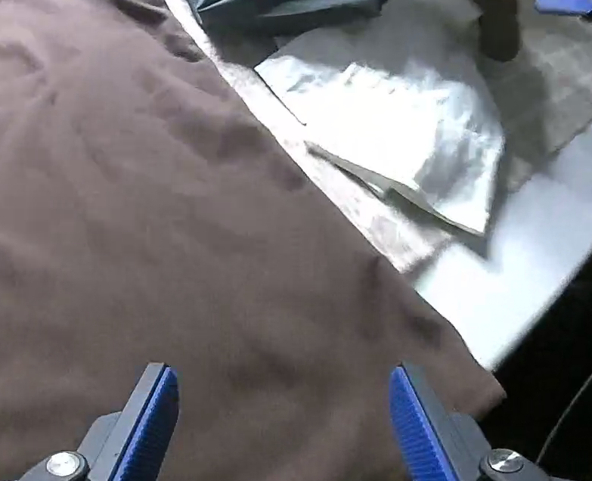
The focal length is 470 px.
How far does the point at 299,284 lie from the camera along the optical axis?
0.677 ft

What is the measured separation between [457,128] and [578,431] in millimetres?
641

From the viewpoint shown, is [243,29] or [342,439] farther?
[243,29]

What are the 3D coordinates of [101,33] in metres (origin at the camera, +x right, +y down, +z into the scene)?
(-0.121, -0.130, 0.253)

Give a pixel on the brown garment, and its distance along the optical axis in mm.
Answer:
(51, 160), 206 mm

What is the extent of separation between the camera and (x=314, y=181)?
0.769ft

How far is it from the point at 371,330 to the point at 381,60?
17.2cm

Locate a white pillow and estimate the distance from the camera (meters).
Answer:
(404, 100), 0.265 meters

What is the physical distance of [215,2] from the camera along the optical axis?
267 mm

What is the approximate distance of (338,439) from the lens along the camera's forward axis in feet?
0.591

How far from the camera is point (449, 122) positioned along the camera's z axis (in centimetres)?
26.5

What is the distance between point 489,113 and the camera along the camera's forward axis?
28.6cm

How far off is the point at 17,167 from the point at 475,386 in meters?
0.244

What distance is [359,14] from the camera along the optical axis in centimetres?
26.5

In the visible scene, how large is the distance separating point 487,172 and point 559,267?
0.076 m

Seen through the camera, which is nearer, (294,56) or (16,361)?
(16,361)

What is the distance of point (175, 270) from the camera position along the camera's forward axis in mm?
197

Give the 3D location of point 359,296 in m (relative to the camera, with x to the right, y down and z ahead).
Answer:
(0.029, 0.026, 0.209)
